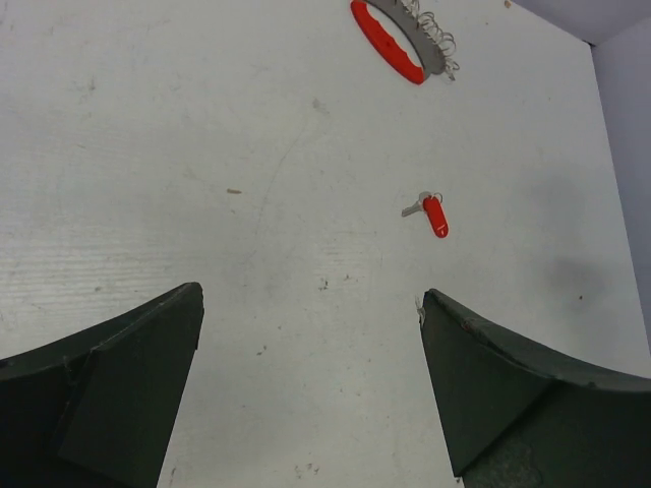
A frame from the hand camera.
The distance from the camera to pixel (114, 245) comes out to 276 mm.
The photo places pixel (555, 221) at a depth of 579 mm.
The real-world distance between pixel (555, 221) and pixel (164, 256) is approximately 540 mm.
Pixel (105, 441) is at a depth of 86 mm.
